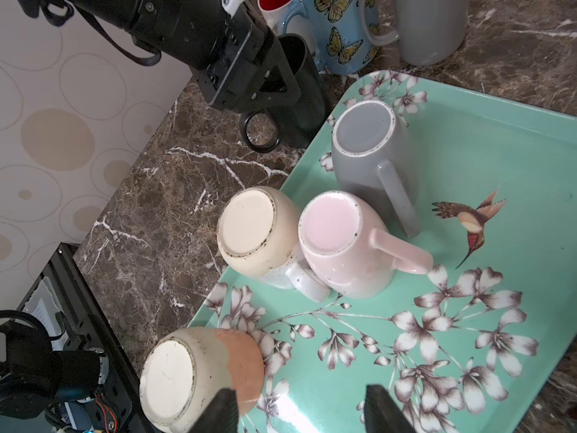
the cream mug at column 258, row 219 fingertip range (millimeters)	181
the grey mug at column 431, row 21 fingertip range (millimeters)	368
